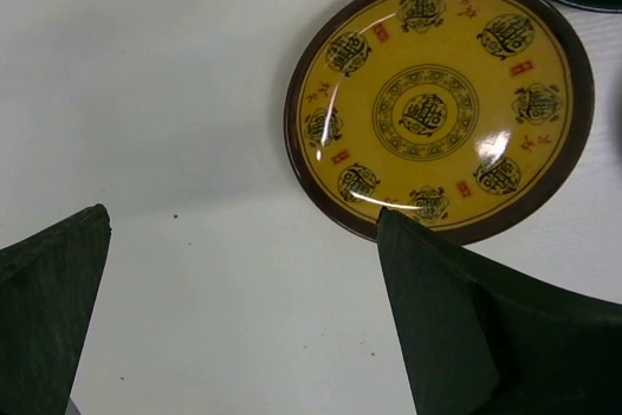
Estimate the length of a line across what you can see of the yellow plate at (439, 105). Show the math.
True size ≈ 15.3 cm
Opposite edges: (287, 100), (591, 112)
Size in the image = √((591 − 287)² + (112 − 100)²) = 304 px
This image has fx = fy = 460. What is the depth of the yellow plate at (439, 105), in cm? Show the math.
Distance from the camera = focal length × true size ÷ size in the image = 460 × 15.3 ÷ 304 = 23.2 cm
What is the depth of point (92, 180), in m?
0.308
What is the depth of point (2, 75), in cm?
28.5
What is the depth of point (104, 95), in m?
0.280
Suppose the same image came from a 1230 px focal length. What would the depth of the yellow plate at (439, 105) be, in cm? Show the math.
Distance from the camera = focal length × true size ÷ size in the image = 1230 × 15.3 ÷ 304 = 61.9 cm
